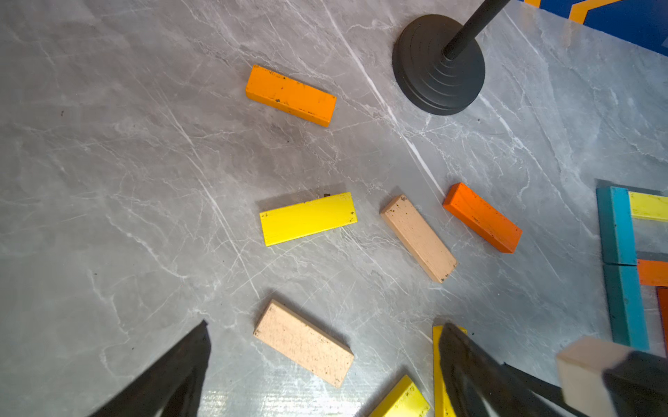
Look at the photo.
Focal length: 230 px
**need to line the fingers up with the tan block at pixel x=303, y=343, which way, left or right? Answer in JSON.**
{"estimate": "left"}

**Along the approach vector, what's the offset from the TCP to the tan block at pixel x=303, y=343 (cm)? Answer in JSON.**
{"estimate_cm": 6.8}

